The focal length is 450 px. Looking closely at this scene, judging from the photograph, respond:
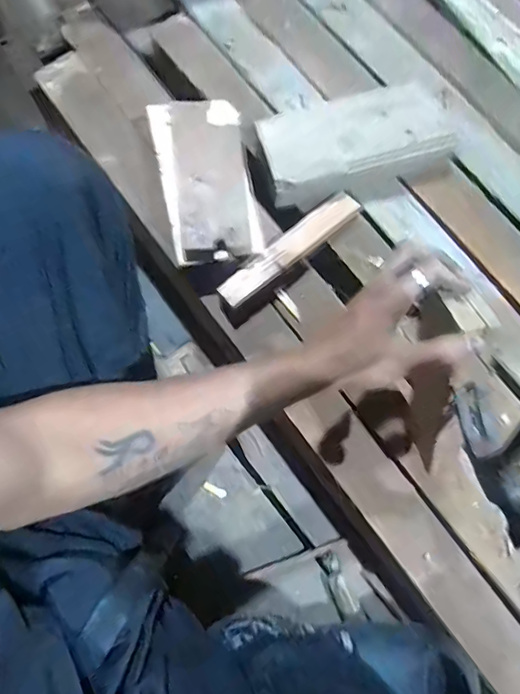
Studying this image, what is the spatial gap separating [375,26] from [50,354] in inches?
26.34

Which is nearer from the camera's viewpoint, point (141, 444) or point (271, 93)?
point (141, 444)

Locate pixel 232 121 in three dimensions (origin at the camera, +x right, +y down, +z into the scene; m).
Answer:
(-0.035, -0.288, 0.575)

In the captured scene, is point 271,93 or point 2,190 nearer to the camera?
point 2,190

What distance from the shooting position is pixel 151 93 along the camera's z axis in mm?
677

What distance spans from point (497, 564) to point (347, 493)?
20.3 centimetres

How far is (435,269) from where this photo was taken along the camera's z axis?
368mm

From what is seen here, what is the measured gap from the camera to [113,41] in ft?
2.059

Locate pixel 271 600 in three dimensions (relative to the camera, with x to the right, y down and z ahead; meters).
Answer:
(0.016, 0.352, 0.623)

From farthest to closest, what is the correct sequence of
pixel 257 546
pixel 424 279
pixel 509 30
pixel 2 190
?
pixel 509 30
pixel 257 546
pixel 424 279
pixel 2 190

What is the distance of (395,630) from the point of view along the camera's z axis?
22.20 inches

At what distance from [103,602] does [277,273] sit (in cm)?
38.4

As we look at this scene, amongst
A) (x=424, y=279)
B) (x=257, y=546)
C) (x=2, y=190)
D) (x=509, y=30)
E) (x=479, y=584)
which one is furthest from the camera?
(x=509, y=30)

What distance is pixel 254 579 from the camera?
632mm

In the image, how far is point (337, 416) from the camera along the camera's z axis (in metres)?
0.554

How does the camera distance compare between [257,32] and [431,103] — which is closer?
[431,103]

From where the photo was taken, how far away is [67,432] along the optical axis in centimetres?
30.6

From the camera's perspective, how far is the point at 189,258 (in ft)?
1.760

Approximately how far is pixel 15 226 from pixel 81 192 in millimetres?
53

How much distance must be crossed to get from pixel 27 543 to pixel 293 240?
0.426 meters

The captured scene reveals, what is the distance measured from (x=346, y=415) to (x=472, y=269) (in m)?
0.265

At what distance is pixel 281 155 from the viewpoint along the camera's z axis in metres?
0.565

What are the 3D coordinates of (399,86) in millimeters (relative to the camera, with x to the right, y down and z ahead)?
(184, -342, 591)
